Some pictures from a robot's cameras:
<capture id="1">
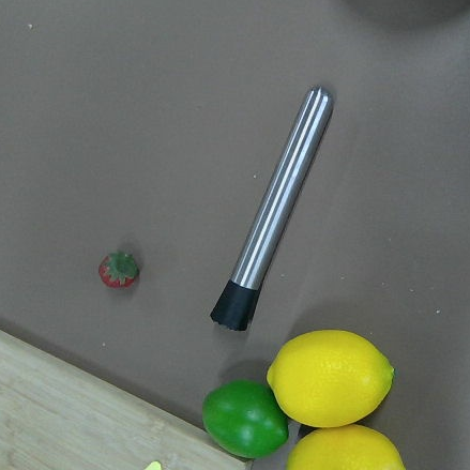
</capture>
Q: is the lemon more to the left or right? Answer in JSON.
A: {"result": "right"}
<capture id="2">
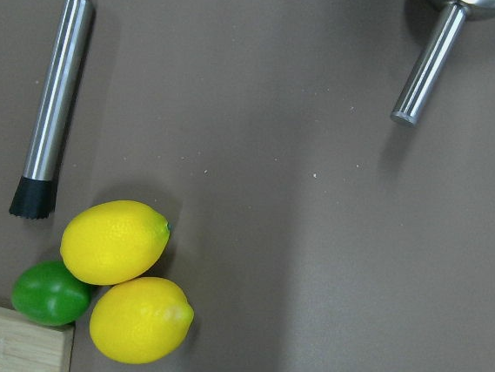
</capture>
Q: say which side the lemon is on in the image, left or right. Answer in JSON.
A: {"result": "left"}
